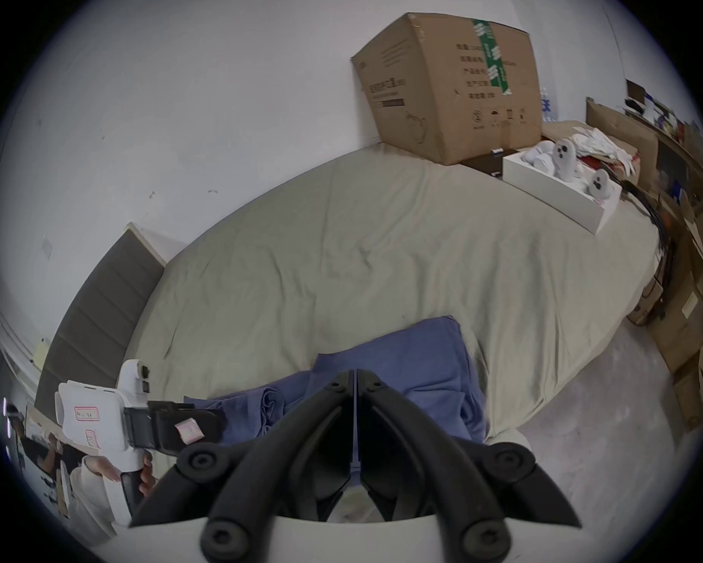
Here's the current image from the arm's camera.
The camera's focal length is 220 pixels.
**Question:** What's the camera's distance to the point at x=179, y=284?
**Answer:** Its depth is about 689 millimetres.

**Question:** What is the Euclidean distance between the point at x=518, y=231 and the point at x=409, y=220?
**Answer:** Best guess: 219 millimetres.

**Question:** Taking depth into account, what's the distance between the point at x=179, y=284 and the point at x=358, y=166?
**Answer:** About 849 millimetres.

